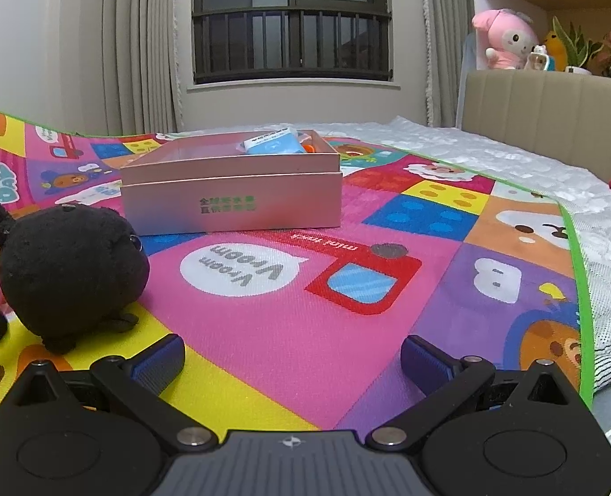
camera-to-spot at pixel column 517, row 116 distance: 105.2 centimetres.
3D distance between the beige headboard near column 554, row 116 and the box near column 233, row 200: 118.9 centimetres.
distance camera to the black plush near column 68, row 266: 12.6 centimetres.
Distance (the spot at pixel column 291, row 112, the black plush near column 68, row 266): 219.7 centimetres.
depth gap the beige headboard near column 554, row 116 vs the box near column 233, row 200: 57.9 centimetres.
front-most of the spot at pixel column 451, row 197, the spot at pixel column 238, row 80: The spot at pixel column 451, row 197.
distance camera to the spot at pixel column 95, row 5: 136.1 centimetres.
